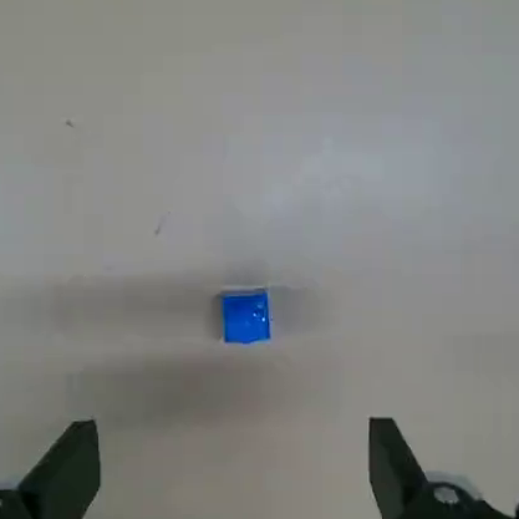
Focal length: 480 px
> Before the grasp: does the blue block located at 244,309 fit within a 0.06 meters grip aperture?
yes
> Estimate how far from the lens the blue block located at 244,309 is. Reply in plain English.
Its depth is about 0.320 meters.
